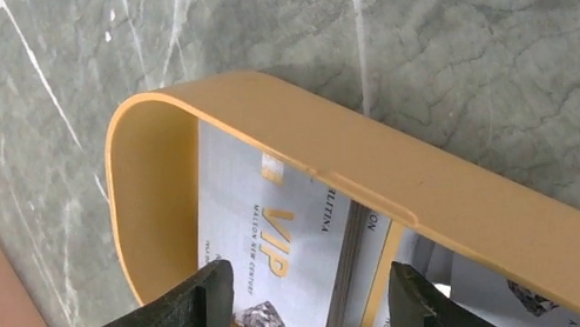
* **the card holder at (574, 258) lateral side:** right
